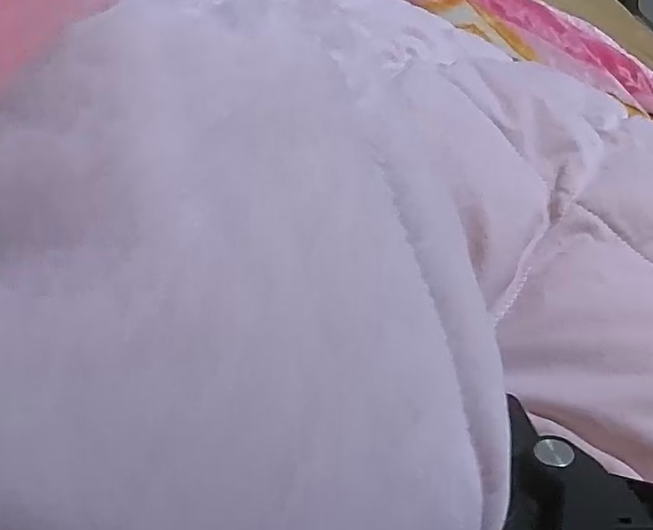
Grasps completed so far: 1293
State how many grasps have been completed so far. 1293 grasps
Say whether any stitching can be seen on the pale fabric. Yes, there is stitching.
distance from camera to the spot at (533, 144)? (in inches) ~6.3 inches
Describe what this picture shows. A close view of pale, padded, stitched fabric fills most of the picture, with brightly patterned pink and yellow-orange cloth at the upper right and part of a black gripper at the lower right.
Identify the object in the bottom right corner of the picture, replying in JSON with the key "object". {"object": "black gripper part with a round silver screw or pin"}
